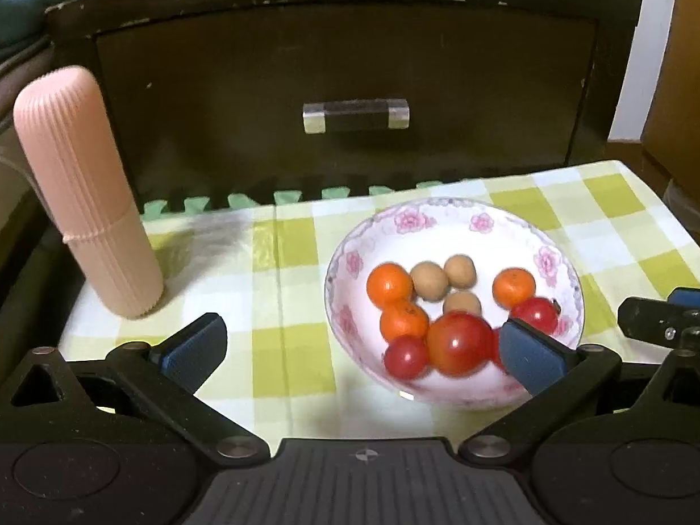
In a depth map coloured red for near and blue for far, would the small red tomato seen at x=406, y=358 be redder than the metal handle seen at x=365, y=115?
Yes.
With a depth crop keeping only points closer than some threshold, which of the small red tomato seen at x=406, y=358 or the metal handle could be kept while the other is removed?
The small red tomato.
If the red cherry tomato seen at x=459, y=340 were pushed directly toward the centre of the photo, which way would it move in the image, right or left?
Left.
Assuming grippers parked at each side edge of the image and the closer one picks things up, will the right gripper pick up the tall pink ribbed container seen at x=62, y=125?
No.
